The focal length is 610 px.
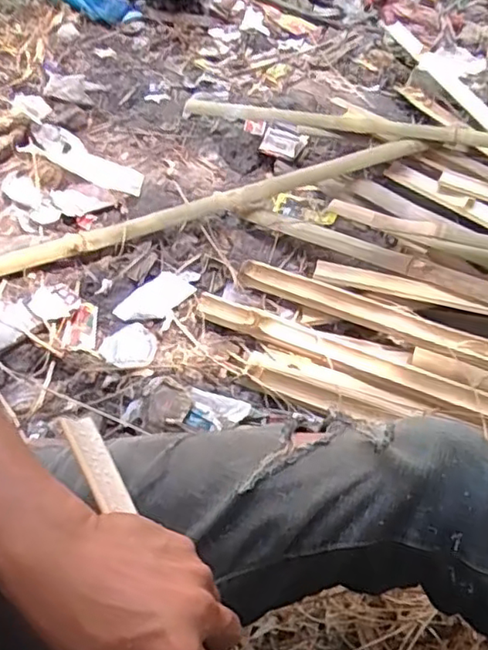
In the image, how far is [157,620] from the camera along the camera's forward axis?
321 millimetres

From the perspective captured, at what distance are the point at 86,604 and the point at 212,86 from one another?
102.6 centimetres

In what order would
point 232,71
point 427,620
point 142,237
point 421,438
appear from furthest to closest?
point 232,71
point 142,237
point 427,620
point 421,438

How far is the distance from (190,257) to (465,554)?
2.067ft

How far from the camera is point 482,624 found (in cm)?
46.1

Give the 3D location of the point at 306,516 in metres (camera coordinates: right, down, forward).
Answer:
(0.047, 0.141, 0.441)

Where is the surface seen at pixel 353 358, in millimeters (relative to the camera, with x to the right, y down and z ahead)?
(145, 45, 789)

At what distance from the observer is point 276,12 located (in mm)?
1294

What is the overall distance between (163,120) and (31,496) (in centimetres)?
88.5

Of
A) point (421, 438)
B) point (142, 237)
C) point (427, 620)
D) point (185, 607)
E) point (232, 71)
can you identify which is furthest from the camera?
point (232, 71)

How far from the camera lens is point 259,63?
4.004ft

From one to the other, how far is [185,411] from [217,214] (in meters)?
0.34

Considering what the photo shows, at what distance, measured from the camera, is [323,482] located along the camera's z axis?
1.469ft

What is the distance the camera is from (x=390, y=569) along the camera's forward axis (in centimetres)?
45.5

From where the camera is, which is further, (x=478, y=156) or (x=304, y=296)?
(x=478, y=156)

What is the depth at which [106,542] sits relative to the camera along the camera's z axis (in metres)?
0.35

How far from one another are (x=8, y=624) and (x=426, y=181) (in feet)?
2.75

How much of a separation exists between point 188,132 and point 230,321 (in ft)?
1.37

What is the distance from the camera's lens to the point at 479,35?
4.215 feet

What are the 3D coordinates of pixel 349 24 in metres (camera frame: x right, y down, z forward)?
(0.226, -0.630, 1.292)

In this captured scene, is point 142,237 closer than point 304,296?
No

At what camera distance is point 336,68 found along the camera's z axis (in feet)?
3.97

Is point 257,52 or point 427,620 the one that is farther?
point 257,52
